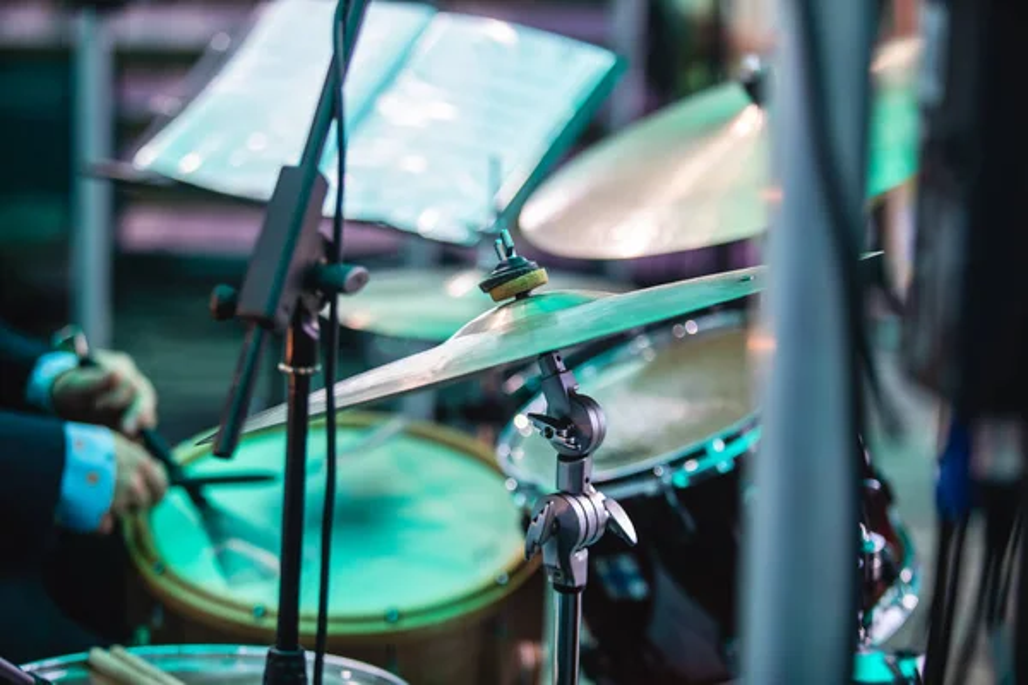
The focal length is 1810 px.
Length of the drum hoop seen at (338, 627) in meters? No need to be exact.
Roughly 0.3 m
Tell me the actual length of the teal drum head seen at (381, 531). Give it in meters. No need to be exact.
Roughly 0.3 m
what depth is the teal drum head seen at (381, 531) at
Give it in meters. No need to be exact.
Roughly 1.6 m
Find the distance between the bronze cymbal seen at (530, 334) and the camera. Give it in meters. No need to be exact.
Roughly 1.2 m
